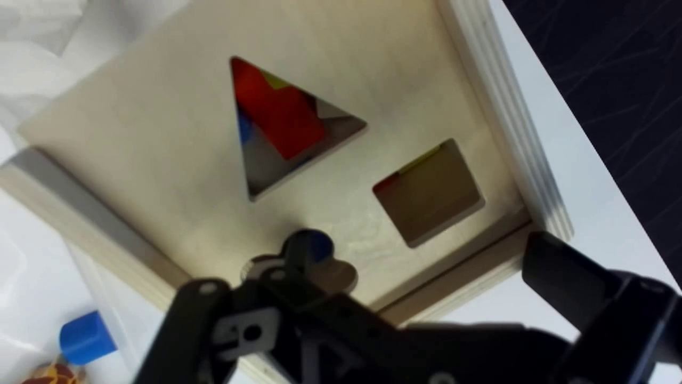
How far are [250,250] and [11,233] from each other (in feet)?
0.64

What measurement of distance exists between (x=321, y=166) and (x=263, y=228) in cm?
3.2

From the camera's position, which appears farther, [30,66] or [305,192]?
[30,66]

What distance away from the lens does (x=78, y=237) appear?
0.13 m

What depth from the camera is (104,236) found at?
12.8 cm

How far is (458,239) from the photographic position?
0.17 m

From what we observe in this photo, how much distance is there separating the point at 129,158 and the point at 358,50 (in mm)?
83

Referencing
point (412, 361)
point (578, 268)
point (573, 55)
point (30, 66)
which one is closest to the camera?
point (412, 361)

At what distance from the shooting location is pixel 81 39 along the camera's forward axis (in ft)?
0.68

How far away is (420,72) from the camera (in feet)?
0.45

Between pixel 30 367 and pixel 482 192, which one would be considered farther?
pixel 30 367

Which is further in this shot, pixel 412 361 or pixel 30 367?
pixel 30 367

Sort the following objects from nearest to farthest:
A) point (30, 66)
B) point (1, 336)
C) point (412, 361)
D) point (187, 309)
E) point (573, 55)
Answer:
point (412, 361), point (187, 309), point (30, 66), point (1, 336), point (573, 55)

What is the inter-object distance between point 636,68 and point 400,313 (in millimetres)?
1249

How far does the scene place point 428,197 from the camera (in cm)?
15.9

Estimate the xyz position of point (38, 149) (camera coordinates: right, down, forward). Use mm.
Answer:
(-96, -14, 123)

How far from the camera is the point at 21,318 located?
272 mm

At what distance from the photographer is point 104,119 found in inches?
4.80

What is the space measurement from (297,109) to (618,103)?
50.30 inches

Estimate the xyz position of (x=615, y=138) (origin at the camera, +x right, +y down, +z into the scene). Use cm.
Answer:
(81.0, -16.4, 116.8)

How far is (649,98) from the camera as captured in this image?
1119 mm

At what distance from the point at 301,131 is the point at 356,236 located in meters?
0.05

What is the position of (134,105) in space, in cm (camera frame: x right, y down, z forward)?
(-6.5, -2.7, 12.1)
